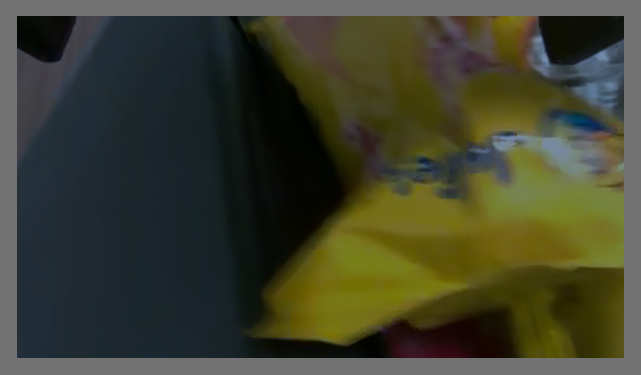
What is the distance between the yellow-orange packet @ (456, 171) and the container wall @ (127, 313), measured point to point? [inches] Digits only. 3.1
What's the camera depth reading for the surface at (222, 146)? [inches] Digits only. 4.1
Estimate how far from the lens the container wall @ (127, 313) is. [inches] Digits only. 4.4
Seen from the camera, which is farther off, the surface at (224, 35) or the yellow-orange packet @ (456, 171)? surface at (224, 35)
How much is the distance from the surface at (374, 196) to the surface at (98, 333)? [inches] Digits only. 3.2
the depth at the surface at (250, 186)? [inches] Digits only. 3.8
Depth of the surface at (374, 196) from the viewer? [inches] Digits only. 3.1
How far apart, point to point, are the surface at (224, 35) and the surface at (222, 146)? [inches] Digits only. 1.5
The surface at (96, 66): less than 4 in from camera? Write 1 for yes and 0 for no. 0
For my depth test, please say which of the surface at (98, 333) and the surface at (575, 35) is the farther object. surface at (98, 333)
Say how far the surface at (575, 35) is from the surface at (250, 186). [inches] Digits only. 2.5
